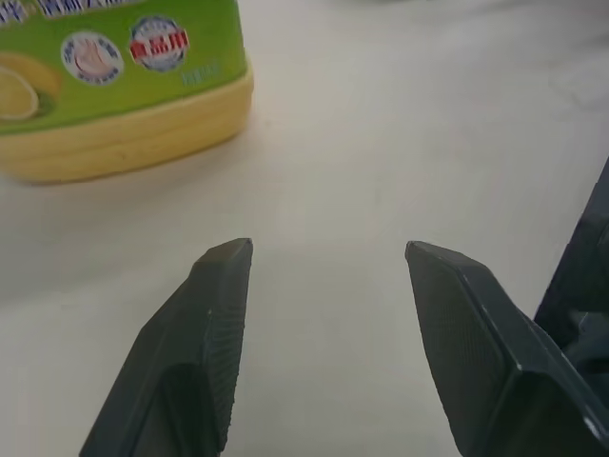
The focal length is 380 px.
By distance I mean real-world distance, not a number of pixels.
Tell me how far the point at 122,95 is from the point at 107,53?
18 millimetres

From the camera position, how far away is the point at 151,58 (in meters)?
0.159

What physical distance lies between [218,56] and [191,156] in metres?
0.057

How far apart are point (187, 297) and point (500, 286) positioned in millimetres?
57

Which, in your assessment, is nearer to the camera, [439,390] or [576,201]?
[439,390]

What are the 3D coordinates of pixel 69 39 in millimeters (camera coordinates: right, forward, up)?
(-93, 146, 76)

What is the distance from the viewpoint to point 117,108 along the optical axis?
168 mm

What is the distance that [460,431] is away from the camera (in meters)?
0.069

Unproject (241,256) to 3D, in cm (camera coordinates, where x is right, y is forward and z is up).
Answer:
(-1.5, 8.7, -0.6)

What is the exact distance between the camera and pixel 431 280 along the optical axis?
83mm

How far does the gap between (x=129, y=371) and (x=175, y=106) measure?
0.146 meters

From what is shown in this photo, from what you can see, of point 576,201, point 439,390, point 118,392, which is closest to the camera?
point 118,392

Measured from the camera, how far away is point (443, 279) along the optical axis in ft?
0.251

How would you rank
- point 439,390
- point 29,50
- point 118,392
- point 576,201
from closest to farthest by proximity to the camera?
point 118,392
point 439,390
point 29,50
point 576,201

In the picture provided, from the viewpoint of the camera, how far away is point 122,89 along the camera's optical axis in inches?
6.45

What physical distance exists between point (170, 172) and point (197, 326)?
151 mm

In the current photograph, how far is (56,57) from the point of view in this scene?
0.150m

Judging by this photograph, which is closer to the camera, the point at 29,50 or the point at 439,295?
the point at 439,295

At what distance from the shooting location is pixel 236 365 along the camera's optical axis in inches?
3.08

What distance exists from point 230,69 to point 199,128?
0.034 meters

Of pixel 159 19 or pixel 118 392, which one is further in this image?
pixel 159 19

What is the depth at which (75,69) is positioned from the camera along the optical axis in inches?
6.06

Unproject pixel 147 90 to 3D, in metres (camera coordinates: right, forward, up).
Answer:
(-0.070, 0.167, 0.063)
